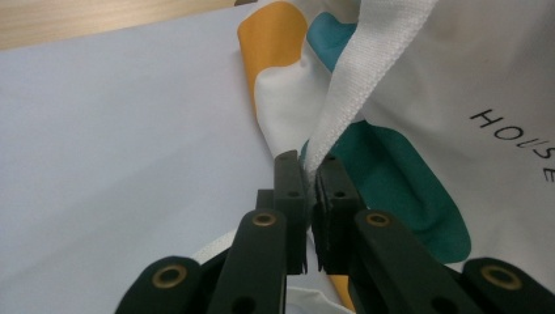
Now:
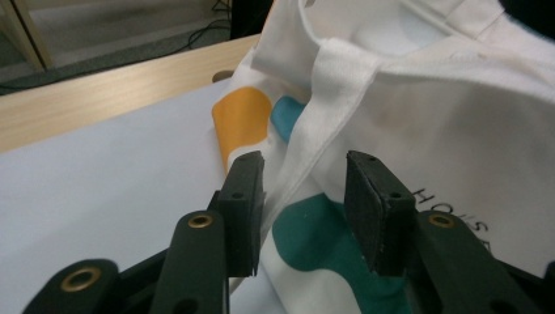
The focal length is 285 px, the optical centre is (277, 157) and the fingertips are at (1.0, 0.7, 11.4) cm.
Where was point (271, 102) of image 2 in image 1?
[308, 19]
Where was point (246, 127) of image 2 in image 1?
[277, 47]
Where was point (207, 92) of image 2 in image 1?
[230, 14]
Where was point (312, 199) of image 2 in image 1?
[349, 128]
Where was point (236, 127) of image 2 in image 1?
[265, 47]
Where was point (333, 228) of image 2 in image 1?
[366, 160]
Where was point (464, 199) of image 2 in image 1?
[540, 120]
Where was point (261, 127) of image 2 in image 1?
[294, 47]
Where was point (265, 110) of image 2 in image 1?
[300, 28]
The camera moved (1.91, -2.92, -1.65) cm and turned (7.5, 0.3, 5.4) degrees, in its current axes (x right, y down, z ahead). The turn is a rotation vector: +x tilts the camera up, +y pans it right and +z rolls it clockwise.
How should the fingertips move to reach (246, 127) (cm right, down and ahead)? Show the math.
Match in image 1: (277, 47)
Lens distortion: small
Corrected for the turn = (277, 47) rotated by (-7.5, -0.3, -5.4) degrees = (267, 88)
Disparity in y = 88 - 127 = -39 px
Pixels from centre = 88 - 157 = -69 px
Depth = (focal length * move down - pixels from centre * move ahead) / disparity = (285 * (-2.92) - (-69) * (-1.65)) / (-39) = (-832.2 - 113.85) / (-39) = -946.05 / (-39) = 24.3 cm
Right of the camera = (x - centre x) * depth / focal length = (246 - 277) * 24.3 / 285 = -2.6 cm
Down from the camera = (y - centre y) * depth / focal length = (127 - 157) * 24.3 / 285 = -2.6 cm
Offset = (right, down, depth) - fingertips = (-2.6, -2.6, 24.3) - (1.0, 0.7, 11.4) = (-3.6, -3.3, 12.9) cm
Is that point where the fingertips would close? no
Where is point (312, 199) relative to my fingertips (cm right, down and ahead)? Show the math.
Match in image 1: (349, 128)
Lens distortion: small
Corrected for the turn = (349, 128) rotated by (-7.5, -0.3, -5.4) degrees = (346, 159)
Disparity in y = 159 - 199 = -40 px
Pixels from centre = 159 - 157 = 2 px
Depth = (focal length * move down - pixels from centre * move ahead) / disparity = (285 * (-2.92) - 2 * (-1.65)) / (-40) = (-832.2 - (-3.3)) / (-40) = -828.9 / (-40) = 20.7 cm
Right of the camera = (x - centre x) * depth / focal length = (312 - 277) * 20.7 / 285 = 2.5 cm
Down from the camera = (y - centre y) * depth / focal length = (199 - 157) * 20.7 / 285 = 3.1 cm
Offset = (right, down, depth) - fingertips = (2.5, 3.1, 20.7) - (1.0, 0.7, 11.4) = (1.5, 2.4, 9.3) cm
Is that point where the fingertips would close? no
